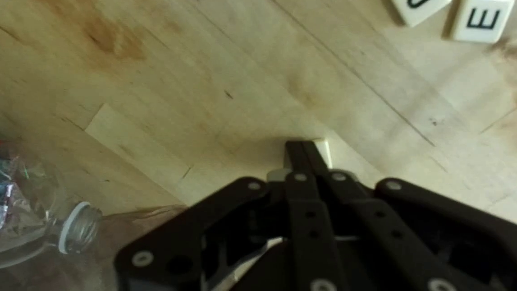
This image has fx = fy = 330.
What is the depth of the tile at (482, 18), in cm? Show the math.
Actual size ~ 2.0 cm
Edge pixels: (456, 16), (507, 20)
Size in the image = sqrt((507 - 456)**2 + (20 - 16)**2) = 51 px
Depth = focal length * actual size / size in the image = 330 * 2.0 / 51 = 12.9 cm
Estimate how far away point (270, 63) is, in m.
0.158
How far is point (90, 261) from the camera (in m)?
0.227
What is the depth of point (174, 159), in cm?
18.8
